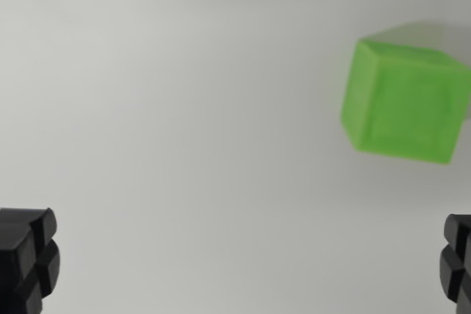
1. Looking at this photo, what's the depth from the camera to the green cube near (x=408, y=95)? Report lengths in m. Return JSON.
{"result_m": 0.263}
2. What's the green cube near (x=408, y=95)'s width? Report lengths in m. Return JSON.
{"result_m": 0.070}
